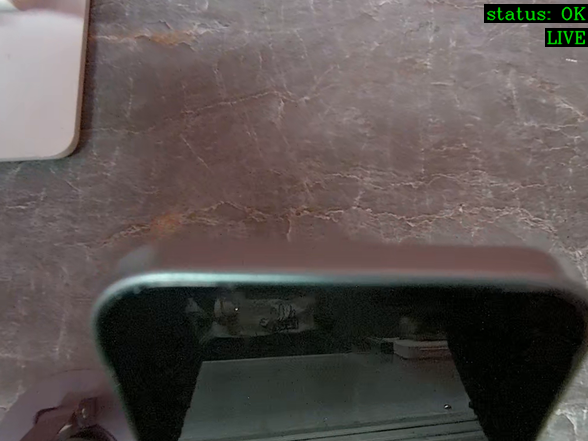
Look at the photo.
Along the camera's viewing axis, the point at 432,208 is 20cm out.
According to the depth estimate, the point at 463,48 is 22cm from the camera.
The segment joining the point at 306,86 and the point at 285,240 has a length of 8cm.
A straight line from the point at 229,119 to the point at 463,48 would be 13cm long.
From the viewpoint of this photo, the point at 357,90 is 22cm away.
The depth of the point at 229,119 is 22cm.
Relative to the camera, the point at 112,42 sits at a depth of 24cm.
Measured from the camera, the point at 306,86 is 22cm away.
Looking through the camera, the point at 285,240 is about 20cm away.
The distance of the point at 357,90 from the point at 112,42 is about 14cm.
